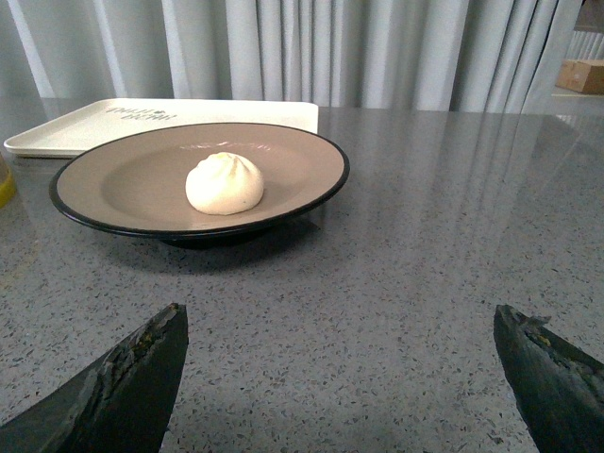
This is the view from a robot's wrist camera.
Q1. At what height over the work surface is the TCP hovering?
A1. 0.083 m

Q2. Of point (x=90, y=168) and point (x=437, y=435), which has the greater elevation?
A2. point (x=90, y=168)

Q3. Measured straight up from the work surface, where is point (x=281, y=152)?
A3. 0.034 m

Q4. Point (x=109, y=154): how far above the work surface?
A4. 0.042 m

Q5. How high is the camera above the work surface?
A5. 0.153 m

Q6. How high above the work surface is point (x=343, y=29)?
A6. 0.127 m

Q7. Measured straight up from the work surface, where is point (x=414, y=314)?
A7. 0.000 m

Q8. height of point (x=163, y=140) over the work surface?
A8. 0.041 m

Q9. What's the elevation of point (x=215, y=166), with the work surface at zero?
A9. 0.054 m

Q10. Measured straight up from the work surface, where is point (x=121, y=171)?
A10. 0.032 m

